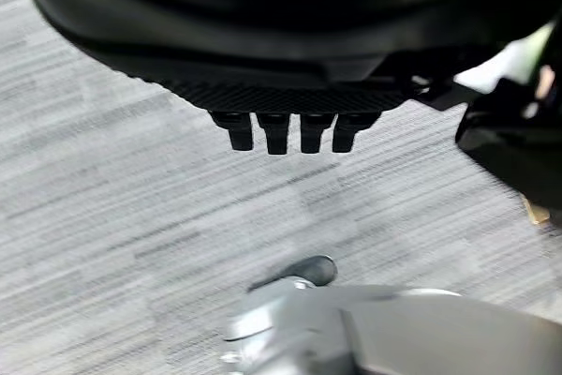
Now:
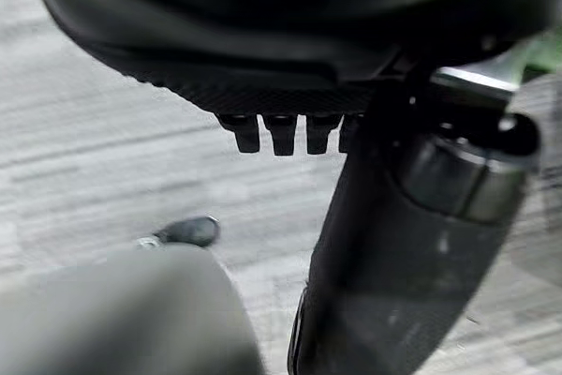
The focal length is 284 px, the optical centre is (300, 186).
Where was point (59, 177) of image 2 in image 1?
[181, 245]
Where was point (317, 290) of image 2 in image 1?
on the gripper
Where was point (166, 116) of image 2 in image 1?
[270, 171]
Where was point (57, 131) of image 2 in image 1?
[173, 202]
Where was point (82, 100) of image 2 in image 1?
[192, 170]
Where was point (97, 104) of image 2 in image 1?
[206, 171]
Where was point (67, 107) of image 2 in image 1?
[179, 178]
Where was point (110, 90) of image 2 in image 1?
[216, 156]
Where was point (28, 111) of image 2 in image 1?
[142, 188]
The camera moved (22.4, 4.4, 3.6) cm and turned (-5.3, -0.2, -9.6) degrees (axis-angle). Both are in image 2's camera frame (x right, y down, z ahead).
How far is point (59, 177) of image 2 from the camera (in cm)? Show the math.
Match in image 1: (181, 245)
Lens distortion: small
Corrected for the turn = (181, 245) rotated by (5.3, 0.2, 9.6) degrees = (178, 198)
Disparity in x = 178 − 59 = 119 px
Pixels from centre = 178 − 300 = -122 px
Depth = (focal length × move right − pixels from centre × move ahead) ÷ disparity = (284 × 22.4 − (-122) × 3.6) ÷ 119 = (6361.6 − (-439.2)) ÷ 119 = 6800.8 ÷ 119 = 57.1 cm
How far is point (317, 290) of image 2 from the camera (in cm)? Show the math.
Match in image 1: it moves with the camera, so can't triangulate
Estimated depth ≈ 7.3 cm
